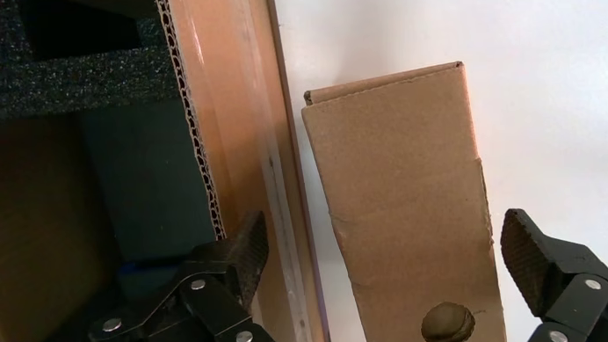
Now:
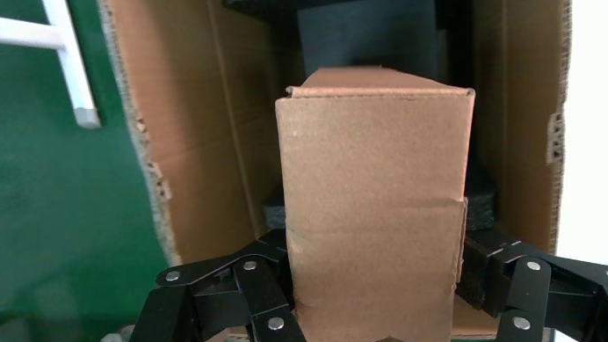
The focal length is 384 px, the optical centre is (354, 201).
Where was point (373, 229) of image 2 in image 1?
moved
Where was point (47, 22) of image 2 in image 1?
out of view
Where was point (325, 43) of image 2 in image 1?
[112, 147]
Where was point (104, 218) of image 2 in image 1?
out of view
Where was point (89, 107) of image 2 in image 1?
out of view
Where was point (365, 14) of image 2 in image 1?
[152, 116]
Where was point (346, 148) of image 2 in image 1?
moved
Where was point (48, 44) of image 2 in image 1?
out of view
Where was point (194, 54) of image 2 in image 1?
out of view
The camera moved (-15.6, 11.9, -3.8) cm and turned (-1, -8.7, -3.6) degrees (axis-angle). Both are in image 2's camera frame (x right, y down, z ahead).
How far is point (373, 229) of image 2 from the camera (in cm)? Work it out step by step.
In image 1: it moved, so can't triangulate
Depth ≈ 12.1 cm
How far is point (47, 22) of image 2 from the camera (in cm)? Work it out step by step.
In image 1: out of view, so can't triangulate
Depth ≈ 106.7 cm
